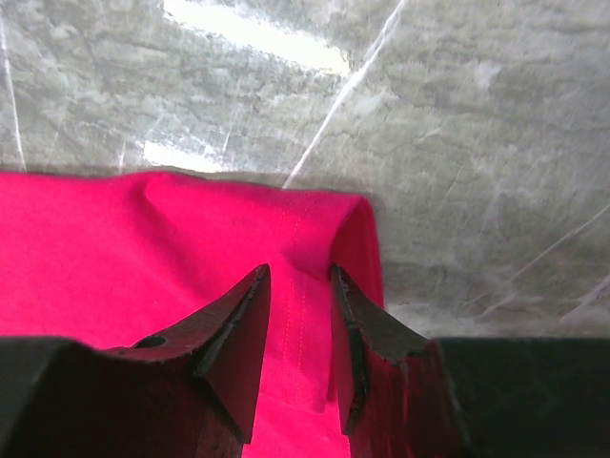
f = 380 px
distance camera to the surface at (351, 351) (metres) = 0.067
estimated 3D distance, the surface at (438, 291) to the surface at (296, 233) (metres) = 0.063
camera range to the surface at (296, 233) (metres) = 0.144
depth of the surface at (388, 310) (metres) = 0.162
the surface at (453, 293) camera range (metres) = 0.151
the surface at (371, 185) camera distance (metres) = 0.146
